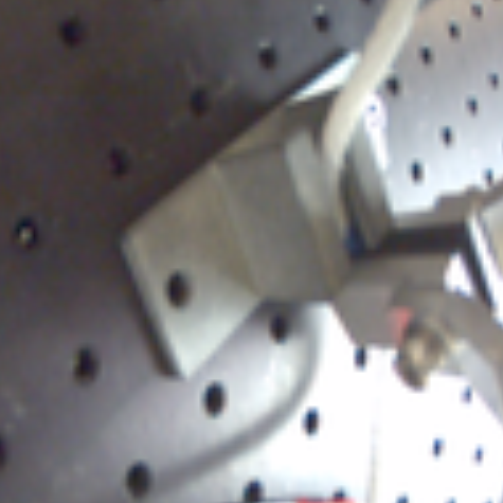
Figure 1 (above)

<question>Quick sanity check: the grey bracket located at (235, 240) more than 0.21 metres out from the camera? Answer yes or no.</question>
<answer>No.</answer>
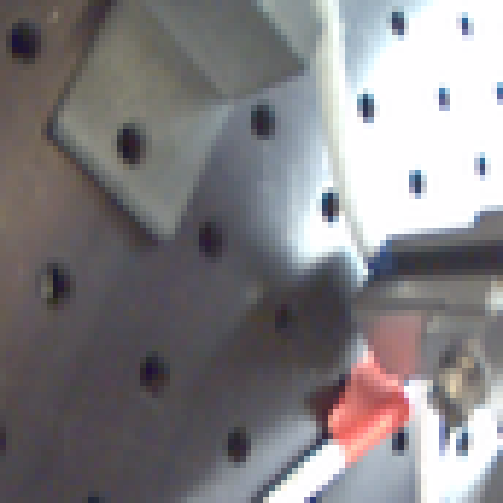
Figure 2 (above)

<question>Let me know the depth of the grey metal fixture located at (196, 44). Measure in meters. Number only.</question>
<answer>0.120</answer>
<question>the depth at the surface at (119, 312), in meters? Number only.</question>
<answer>0.119</answer>
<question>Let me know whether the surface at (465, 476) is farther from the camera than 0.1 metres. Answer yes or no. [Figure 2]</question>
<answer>Yes.</answer>
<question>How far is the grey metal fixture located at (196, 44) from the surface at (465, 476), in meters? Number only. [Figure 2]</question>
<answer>0.130</answer>
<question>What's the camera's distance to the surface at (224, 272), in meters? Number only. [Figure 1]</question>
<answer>0.135</answer>
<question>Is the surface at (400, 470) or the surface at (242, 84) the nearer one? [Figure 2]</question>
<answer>surface at (242, 84)</answer>
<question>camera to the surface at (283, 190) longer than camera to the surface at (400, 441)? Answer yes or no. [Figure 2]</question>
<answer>No.</answer>
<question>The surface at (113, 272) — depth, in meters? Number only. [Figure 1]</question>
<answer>0.121</answer>
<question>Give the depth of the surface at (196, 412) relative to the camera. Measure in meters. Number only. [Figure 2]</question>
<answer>0.129</answer>
